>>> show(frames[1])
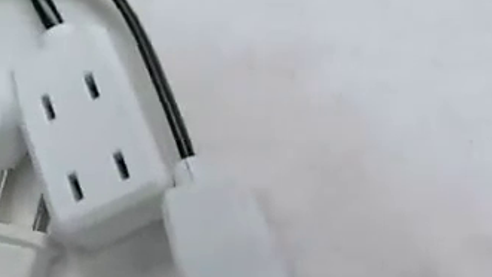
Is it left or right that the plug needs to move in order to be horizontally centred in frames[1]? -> Right.
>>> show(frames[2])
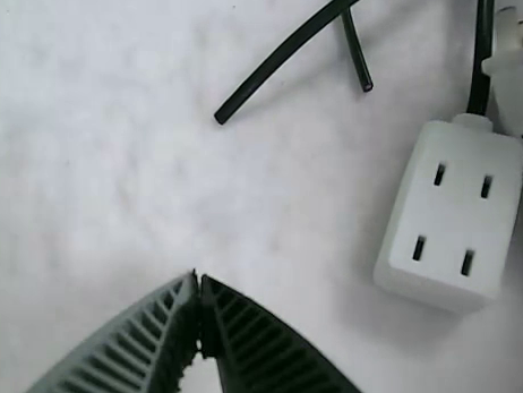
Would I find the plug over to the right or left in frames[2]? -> Right.
